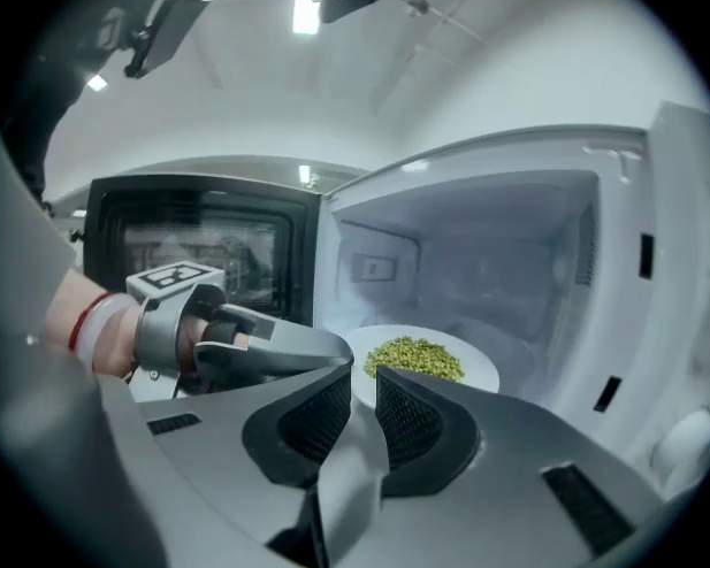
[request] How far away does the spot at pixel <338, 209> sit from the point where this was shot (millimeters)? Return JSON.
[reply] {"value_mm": 231}
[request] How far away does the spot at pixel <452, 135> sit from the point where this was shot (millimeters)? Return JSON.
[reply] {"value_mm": 1192}
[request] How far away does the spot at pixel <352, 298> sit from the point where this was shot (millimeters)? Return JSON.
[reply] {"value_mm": 325}
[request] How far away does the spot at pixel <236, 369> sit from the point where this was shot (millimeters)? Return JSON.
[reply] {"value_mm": 92}
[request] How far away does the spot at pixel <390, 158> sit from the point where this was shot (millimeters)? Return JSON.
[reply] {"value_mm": 2122}
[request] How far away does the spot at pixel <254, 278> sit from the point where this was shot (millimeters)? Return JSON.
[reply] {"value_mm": 230}
